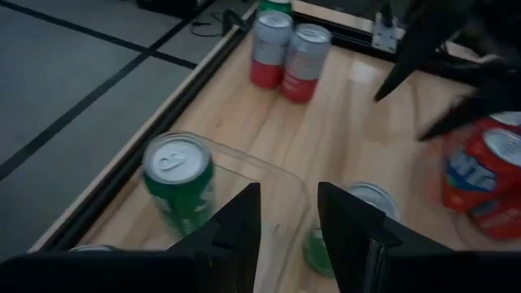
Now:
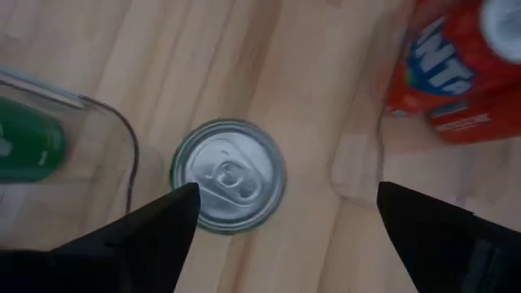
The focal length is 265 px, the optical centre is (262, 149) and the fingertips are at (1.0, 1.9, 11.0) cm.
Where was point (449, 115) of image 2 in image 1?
[488, 213]
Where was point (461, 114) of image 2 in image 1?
[496, 211]
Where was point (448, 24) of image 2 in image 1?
[468, 148]
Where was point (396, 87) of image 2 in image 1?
[442, 190]
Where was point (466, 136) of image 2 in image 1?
[508, 229]
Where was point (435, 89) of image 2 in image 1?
[472, 187]
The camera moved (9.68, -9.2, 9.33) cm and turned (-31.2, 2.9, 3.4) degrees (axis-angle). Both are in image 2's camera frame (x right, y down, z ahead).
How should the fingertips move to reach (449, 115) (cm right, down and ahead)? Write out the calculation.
In image 1: (488, 213)
Lens distortion: small
Corrected for the turn = (488, 213) rotated by (31.2, -2.9, -3.4) degrees = (472, 52)
Shift in y = 52 - 115 = -63 px
Pixels from centre = 52 - 149 = -97 px
Depth = (focal length * move down - pixels from centre * move ahead) / shift = (265 * (-9.2) - (-97) * 9.33) / (-63) = (-2438 - (-905.01)) / (-63) = -1532.99 / (-63) = 24.3 cm
Right of the camera: about 17.4 cm
Down from the camera: about -3.1 cm
From the fingertips = (right, down, depth) - fingertips = (17.4, -3.1, 24.3) - (1.0, 1.9, 11.0) = (16.4, -5.0, 13.3) cm
Is that point where the fingertips would close? no
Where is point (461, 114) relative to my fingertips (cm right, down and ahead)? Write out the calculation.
In image 1: (496, 211)
Lens distortion: small
Corrected for the turn = (496, 211) rotated by (31.2, -2.9, -3.4) degrees = (480, 49)
Shift in y = 49 - 114 = -65 px
Pixels from centre = 49 - 149 = -100 px
Depth = (focal length * move down - pixels from centre * move ahead) / shift = (265 * (-9.2) - (-100) * 9.33) / (-65) = (-2438 - (-933)) / (-65) = -1505 / (-65) = 23.2 cm
Right of the camera: about 17.7 cm
Down from the camera: about -3.1 cm
From the fingertips = (right, down, depth) - fingertips = (17.7, -3.1, 23.2) - (1.0, 1.9, 11.0) = (16.7, -5.0, 12.2) cm
Is that point where the fingertips would close? no
